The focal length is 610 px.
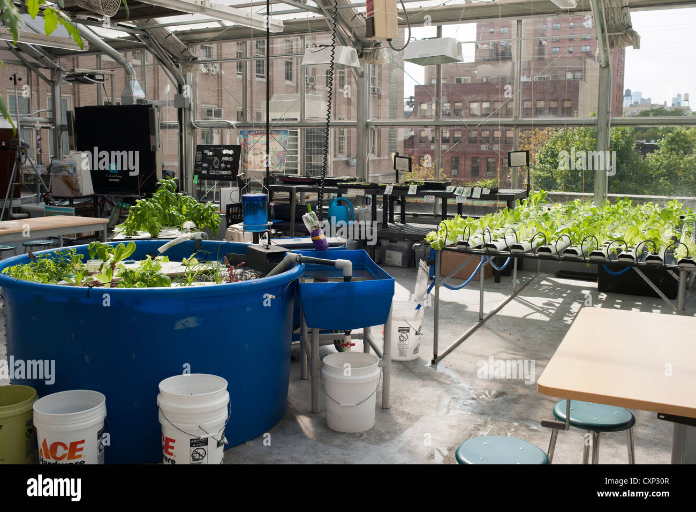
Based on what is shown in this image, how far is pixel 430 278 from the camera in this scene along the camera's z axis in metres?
5.38

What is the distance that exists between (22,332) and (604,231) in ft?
11.3

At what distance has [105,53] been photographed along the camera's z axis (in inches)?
400

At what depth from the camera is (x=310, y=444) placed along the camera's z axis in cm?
309

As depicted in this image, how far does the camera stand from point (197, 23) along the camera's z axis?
9.77 meters

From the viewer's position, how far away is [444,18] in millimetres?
8359

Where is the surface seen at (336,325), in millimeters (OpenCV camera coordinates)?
(-60, 363, 3221)

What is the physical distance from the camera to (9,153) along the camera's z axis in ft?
30.0

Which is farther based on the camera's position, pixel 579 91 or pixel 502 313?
pixel 579 91

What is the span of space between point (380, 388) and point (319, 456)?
3.28 feet

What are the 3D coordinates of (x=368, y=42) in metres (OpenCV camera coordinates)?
(0.29, -3.04, 8.73)

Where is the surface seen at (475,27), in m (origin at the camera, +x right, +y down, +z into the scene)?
(1.76, -3.17, 8.51)

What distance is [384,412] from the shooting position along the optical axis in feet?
11.5

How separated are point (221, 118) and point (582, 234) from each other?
8.73 meters

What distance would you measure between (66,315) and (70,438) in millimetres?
556

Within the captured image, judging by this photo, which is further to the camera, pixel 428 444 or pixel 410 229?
pixel 410 229

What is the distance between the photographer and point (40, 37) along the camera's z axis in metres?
7.02

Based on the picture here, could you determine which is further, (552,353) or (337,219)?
(337,219)

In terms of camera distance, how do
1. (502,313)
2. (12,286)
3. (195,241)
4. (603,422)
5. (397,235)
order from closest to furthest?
(603,422) → (12,286) → (195,241) → (502,313) → (397,235)

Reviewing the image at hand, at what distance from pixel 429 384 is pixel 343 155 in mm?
6913

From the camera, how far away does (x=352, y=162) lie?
10359 mm

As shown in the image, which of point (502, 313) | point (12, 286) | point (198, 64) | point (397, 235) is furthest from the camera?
point (198, 64)

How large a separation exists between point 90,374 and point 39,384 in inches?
11.8
